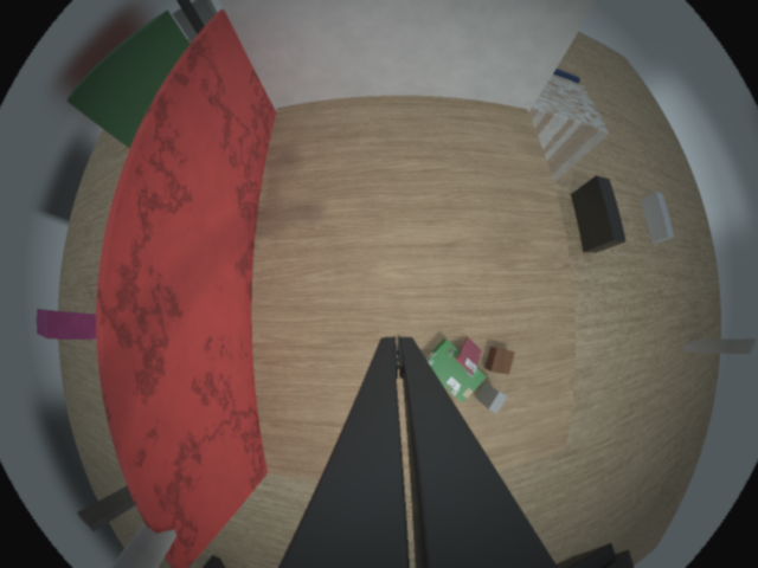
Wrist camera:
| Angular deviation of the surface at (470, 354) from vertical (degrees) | 44 degrees |
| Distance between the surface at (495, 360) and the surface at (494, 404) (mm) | 89 mm |
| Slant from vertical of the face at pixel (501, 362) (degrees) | 90 degrees |
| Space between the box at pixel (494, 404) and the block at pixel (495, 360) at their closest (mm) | 30 mm |
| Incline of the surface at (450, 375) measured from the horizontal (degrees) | 0 degrees |
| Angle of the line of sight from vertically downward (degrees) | 8 degrees |
